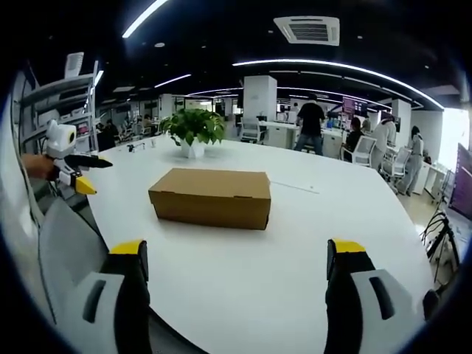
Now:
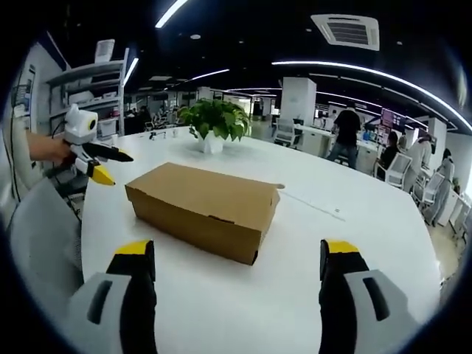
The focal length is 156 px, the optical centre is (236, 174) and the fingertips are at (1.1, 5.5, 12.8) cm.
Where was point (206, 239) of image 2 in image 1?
[223, 218]
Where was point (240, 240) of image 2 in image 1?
[255, 210]
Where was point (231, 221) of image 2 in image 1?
[250, 196]
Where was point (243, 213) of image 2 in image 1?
[252, 191]
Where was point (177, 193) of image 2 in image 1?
[199, 188]
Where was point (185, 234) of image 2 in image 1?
[204, 218]
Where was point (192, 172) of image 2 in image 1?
[198, 172]
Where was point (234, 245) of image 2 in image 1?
[250, 215]
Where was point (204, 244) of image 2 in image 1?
[221, 222]
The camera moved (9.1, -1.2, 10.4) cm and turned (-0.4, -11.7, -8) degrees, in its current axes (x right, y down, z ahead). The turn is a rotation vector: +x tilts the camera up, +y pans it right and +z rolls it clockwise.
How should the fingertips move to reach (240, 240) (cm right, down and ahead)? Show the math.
In image 1: (255, 210)
Lens distortion: small
Without the rotation = (255, 210) rotated by (0.4, 11.7, 8) degrees = (283, 215)
Parallax in x = 283 - 240 = 43 px
Pixels from centre = 283 - 236 = 47 px
Depth = (focal length · move right - pixels from centre · move ahead) / parallax = (156 · 9.1 - 47 · 10.4) / 43 = (1419.6 - 488.8) / 43 = 930.8 / 43 = 21.6 cm
Right of the camera ≈ 0.7 cm
Down from the camera ≈ 9.8 cm
From the fingertips = (right, down, depth) - fingertips = (0.7, 9.8, 21.6) - (1.1, 5.5, 12.8) = (-0.4, 4.3, 8.8) cm
If I closed now, would that point be between the fingertips? no
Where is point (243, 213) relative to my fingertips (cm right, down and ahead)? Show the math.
In image 1: (252, 191)
Lens distortion: small
Without the rotation = (252, 191) rotated by (0.4, 11.7, 8) degrees = (283, 195)
Parallax in x = 283 - 243 = 40 px
Pixels from centre = 283 - 236 = 47 px
Depth = (focal length · move right - pixels from centre · move ahead) / parallax = (156 · 9.1 - 47 · 10.4) / 40 = (1419.6 - 488.8) / 40 = 930.8 / 40 = 23.3 cm
Right of the camera ≈ 1.1 cm
Down from the camera ≈ 6.0 cm
From the fingertips = (right, down, depth) - fingertips = (1.1, 6.0, 23.3) - (1.1, 5.5, 12.8) = (0.0, 0.5, 10.5) cm
If I closed now, would that point be between the fingertips? no
